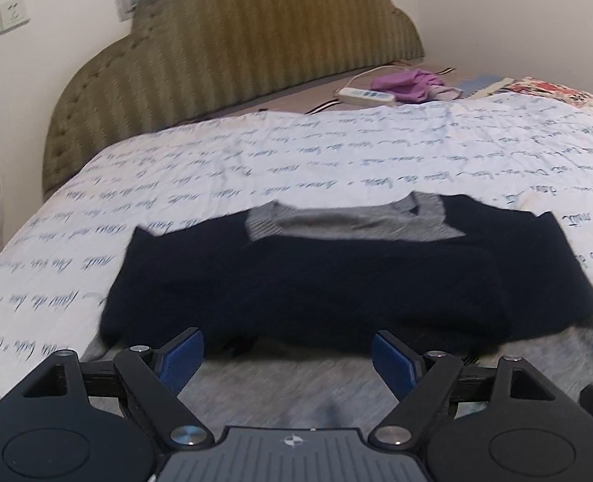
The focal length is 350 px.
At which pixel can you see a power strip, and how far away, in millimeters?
(369, 96), 917 millimeters

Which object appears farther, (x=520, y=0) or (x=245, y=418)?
(x=520, y=0)

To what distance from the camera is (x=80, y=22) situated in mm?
681

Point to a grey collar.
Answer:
[343, 224]

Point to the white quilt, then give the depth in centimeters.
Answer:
(343, 159), 48.8 centimeters

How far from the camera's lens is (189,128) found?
0.708 m

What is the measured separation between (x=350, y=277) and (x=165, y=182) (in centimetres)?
38.2

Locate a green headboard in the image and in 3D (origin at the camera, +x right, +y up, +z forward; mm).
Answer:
[226, 42], at (-222, 642, 982)

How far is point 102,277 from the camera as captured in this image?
322mm

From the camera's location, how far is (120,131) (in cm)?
84.9

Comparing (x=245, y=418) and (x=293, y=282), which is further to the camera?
(x=293, y=282)

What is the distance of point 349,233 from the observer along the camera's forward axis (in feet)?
1.097

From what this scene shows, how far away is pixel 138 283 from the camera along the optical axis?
0.933ft

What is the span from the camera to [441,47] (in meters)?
1.793

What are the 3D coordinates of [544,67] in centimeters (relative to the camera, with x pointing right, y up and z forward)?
(136.1, 96.6, 137.1)

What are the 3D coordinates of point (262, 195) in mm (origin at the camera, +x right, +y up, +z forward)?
(-42, 56, 426)

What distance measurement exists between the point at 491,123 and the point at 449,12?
5.412ft

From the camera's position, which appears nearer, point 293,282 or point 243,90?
point 293,282

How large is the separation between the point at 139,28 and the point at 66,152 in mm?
405

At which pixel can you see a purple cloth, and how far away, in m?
[408, 84], 0.938 m

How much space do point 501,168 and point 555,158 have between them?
12.9 cm

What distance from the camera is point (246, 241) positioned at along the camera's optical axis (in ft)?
1.102
